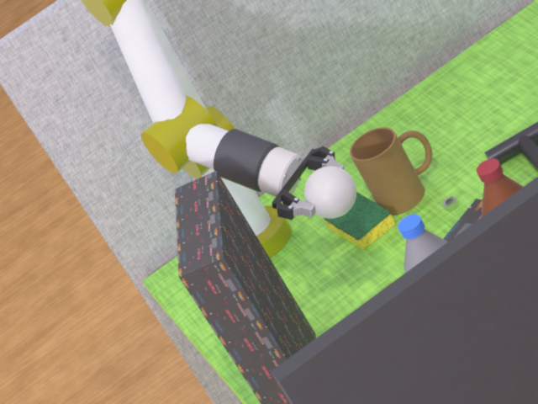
### What distance is the sponge @ column 362, row 222 from the camera at?
A. 262 centimetres
B. 567 centimetres
A

### What distance is the mug @ column 390, row 168 from the camera at?
A. 777 centimetres
B. 260 centimetres
C. 449 centimetres
B

### What distance is point column 19, row 157 from the camera at?
A. 527 centimetres
B. 68 centimetres
C. 266 centimetres
D. 134 centimetres
A

### What distance is the ball @ column 330, row 192 from the camera at?
A. 236 centimetres
B. 60 centimetres
C. 119 centimetres
D. 466 centimetres
A

### What distance is the nut @ column 450, row 204 from the camera at?
A. 259 centimetres
B. 443 centimetres
A

